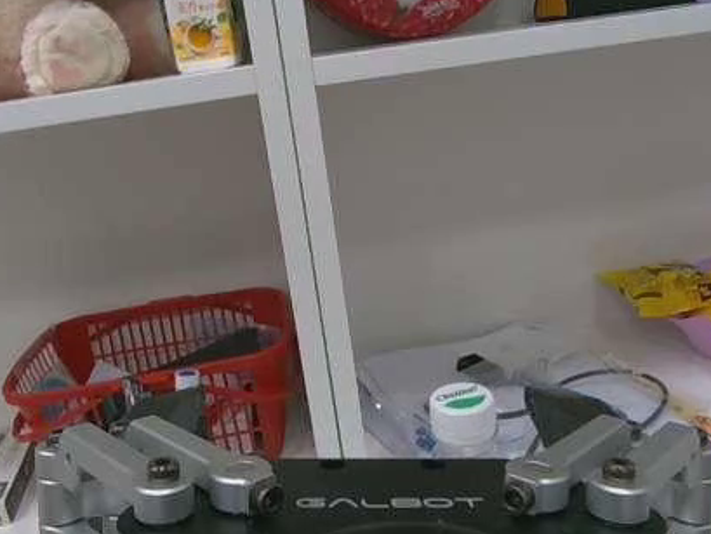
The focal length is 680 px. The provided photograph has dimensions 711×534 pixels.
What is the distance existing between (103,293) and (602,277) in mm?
549

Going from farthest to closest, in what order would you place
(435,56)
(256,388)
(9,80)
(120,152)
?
(120,152) > (256,388) > (9,80) > (435,56)

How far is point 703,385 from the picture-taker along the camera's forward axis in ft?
2.13

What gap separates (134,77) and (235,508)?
514mm

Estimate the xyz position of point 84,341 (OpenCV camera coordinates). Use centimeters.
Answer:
(-28.2, 7.8, 69.9)

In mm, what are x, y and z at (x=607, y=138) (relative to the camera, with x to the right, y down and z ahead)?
(271, -139, 734)

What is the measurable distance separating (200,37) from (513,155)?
15.13 inches

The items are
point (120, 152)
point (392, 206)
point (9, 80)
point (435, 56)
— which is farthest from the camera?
point (392, 206)

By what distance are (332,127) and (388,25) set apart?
13.2 centimetres

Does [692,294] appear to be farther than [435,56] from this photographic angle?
Yes

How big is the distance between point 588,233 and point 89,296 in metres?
0.55

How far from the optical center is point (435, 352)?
73.2cm

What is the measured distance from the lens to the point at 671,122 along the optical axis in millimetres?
738

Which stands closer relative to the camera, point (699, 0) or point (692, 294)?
point (699, 0)

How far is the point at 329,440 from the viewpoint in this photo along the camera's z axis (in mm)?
525

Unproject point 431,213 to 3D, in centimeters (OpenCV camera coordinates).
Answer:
(8.2, -5.8, 73.5)

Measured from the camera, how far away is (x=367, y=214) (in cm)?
72.5

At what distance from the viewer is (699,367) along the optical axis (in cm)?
68.1

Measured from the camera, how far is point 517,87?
0.70 meters

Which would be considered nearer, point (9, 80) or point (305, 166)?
point (305, 166)

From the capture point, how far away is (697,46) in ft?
2.34

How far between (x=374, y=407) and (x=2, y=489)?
338 mm

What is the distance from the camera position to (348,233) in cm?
72.9
